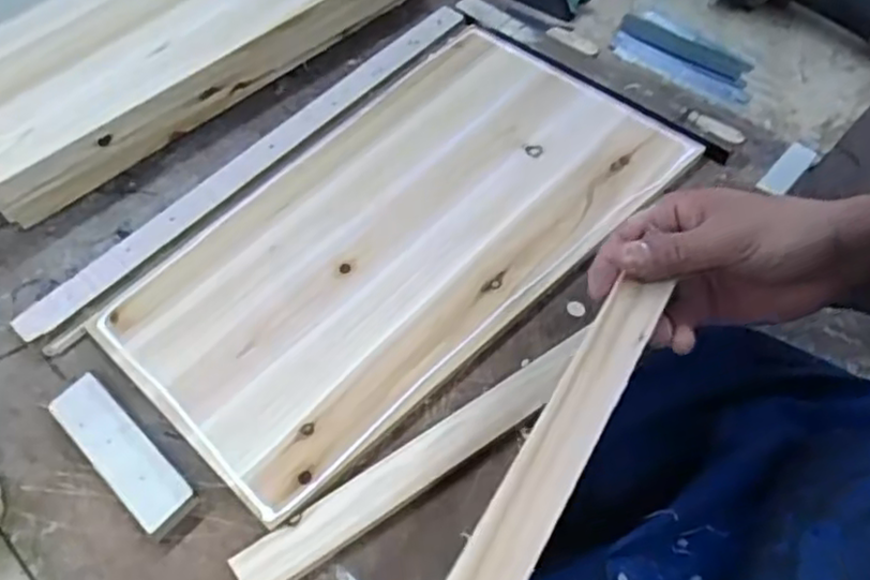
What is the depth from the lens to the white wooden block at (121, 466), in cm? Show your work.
Edges: (69, 386), (178, 521)
True size parallel to the image plane ≈ 10.4 cm
Size in the image = √((178 − 69)² + (521 − 386)²) = 174 px
Focal length ≈ 730 px
Distance from the camera = focal length × true size ÷ size in the image = 730 × 10.4 ÷ 174 = 43.6 cm
